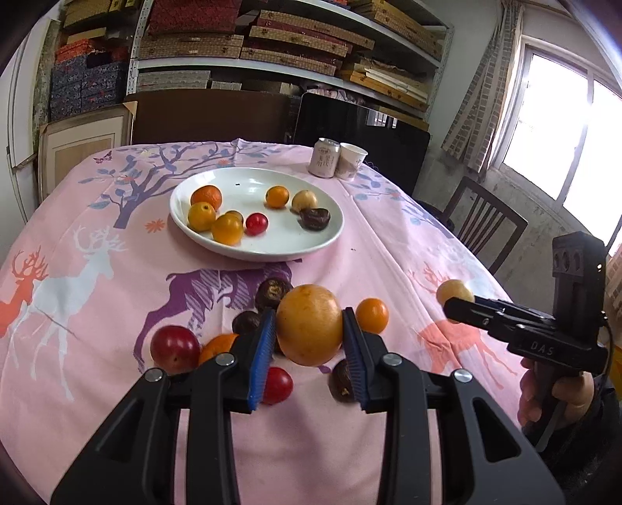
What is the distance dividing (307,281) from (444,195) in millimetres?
1598

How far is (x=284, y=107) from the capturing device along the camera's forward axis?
1.082 m

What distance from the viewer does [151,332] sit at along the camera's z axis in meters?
0.176

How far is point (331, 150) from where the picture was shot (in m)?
0.516

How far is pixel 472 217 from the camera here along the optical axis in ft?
2.725

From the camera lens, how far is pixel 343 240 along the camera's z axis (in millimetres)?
363

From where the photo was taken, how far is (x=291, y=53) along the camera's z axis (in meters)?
0.925

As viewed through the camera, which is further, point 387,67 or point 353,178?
point 387,67

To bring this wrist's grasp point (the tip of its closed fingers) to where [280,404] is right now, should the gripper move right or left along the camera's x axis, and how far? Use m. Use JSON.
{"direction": "left", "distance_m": 0.021}

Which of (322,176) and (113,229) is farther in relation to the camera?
(322,176)

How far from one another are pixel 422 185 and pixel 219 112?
1464 millimetres

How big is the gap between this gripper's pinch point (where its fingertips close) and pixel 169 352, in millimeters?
107

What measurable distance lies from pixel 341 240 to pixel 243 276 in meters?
0.166

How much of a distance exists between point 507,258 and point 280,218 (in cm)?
141.7

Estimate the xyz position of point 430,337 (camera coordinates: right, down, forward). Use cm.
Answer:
(14.6, 9.7, 24.6)

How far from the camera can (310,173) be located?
0.567 metres

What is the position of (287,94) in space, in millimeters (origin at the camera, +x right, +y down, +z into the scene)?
(-112, -902, 1110)

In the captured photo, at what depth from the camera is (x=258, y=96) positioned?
100.3cm

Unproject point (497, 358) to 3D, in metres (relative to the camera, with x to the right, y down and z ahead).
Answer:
(0.267, 0.144, 0.232)

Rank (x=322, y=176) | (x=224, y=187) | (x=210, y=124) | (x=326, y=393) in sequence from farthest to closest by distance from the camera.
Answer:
(x=210, y=124)
(x=322, y=176)
(x=224, y=187)
(x=326, y=393)

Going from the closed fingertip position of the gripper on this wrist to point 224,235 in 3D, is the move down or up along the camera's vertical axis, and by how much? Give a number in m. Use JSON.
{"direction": "up", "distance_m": 0.058}

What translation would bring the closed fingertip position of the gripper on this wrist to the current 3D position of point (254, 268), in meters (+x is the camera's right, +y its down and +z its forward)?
(-0.061, -0.020, 0.141)

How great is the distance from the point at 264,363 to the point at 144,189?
414mm

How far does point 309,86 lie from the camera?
1.143 meters

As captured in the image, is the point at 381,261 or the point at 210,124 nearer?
the point at 381,261

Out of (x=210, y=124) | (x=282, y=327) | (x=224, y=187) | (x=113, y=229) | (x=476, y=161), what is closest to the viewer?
(x=282, y=327)

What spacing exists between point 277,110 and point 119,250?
3.752ft
